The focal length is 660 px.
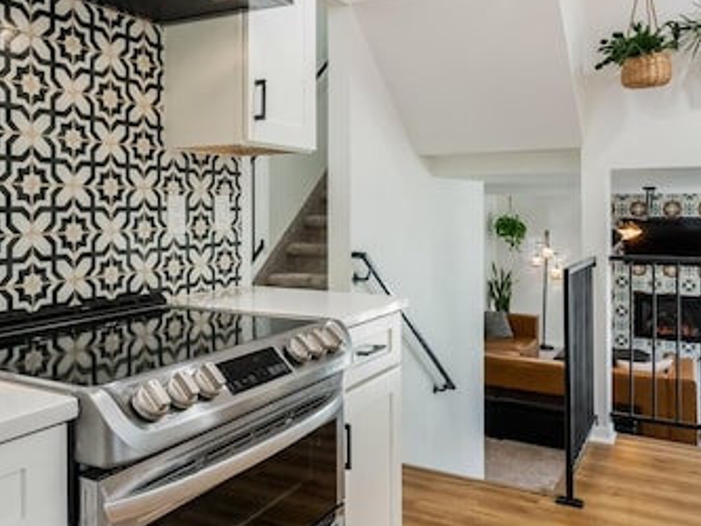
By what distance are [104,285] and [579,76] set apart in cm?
287

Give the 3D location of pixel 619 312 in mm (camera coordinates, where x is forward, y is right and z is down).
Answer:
(10167, 4082, 714)

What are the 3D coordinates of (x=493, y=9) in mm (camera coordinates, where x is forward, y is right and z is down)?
(3175, 711, -1267)

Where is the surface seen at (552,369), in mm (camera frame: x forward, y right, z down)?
(6475, 1937, 998)

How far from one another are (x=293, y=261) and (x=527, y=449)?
3961 mm

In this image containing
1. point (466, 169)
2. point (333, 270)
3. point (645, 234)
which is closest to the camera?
point (333, 270)

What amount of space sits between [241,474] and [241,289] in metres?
1.15

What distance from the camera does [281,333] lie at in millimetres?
1629

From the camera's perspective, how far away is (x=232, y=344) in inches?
59.6

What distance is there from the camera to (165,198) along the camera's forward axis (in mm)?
2169

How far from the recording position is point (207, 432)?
131 cm

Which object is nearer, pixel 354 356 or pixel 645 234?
pixel 354 356

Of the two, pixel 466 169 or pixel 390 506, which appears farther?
pixel 466 169

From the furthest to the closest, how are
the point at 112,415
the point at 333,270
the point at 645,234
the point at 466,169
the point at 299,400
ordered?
the point at 645,234, the point at 466,169, the point at 333,270, the point at 299,400, the point at 112,415

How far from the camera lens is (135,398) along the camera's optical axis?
116cm

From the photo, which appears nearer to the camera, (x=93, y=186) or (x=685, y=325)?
(x=93, y=186)

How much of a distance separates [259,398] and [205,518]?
0.83 ft

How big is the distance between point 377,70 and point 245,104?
6.27 feet

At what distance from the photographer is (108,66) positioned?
1.93m

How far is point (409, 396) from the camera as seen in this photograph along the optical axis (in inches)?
164

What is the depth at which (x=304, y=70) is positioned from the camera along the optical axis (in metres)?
2.29

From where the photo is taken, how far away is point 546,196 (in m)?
9.98

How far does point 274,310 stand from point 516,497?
1586 millimetres
